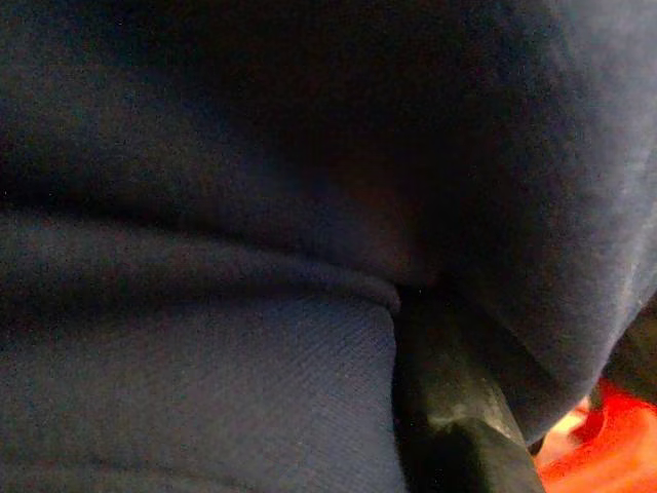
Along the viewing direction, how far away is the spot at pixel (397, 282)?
The camera is 7.1 cm from the spot at pixel (397, 282).
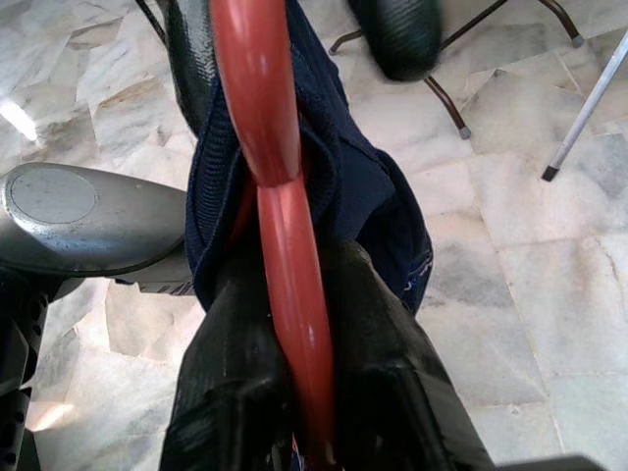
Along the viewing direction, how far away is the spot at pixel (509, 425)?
The camera is 67.0 cm from the spot at pixel (509, 425).
